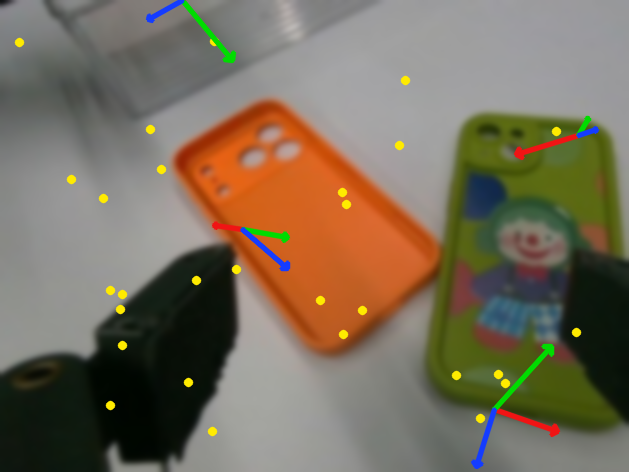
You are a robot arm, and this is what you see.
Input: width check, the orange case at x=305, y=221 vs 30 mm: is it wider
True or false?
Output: True.
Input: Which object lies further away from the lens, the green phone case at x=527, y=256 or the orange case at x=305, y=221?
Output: The orange case is farther.
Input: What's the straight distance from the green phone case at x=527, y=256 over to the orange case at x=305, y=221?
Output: I'd say 108 mm.
